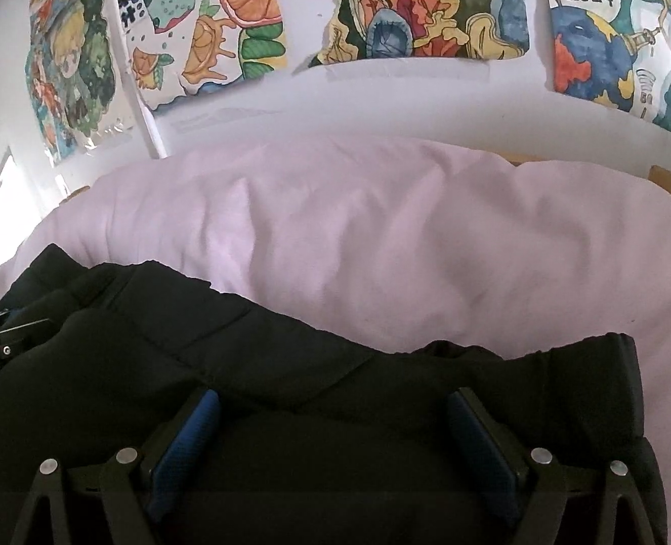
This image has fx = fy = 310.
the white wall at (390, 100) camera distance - 29 centimeters
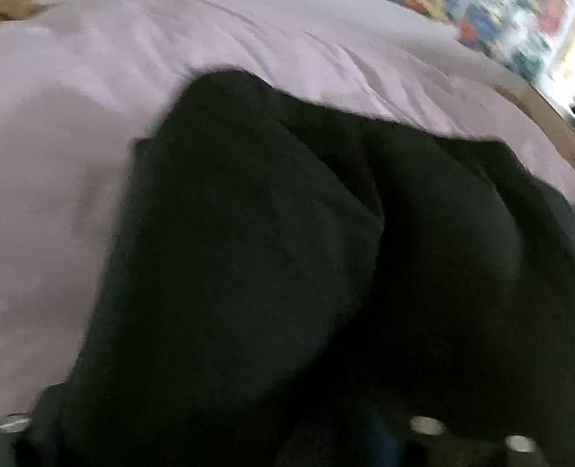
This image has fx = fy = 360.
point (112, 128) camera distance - 26 centimeters
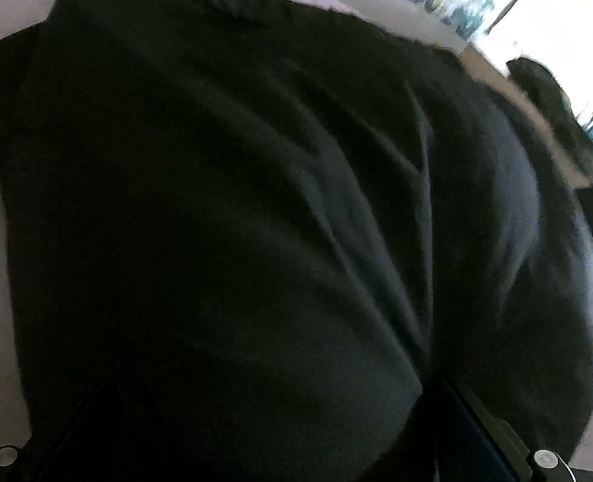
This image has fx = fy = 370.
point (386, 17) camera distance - 54 centimeters
